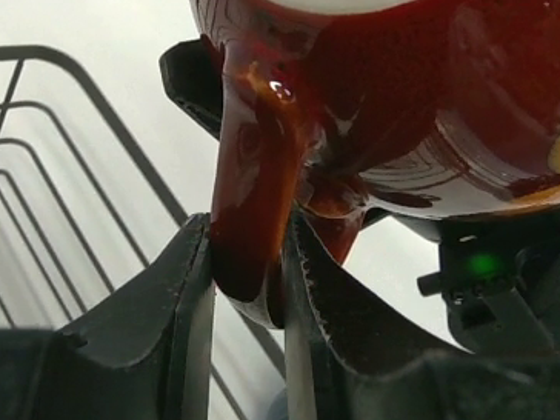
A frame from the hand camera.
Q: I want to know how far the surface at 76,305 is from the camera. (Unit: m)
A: about 0.37 meters
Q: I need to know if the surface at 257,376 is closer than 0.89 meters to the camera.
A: yep
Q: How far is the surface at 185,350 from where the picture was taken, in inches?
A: about 3 inches
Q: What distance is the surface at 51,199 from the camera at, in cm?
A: about 40 centimeters
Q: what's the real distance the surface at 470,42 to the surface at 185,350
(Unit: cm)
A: about 6 centimeters
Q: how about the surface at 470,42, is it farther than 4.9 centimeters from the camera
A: yep
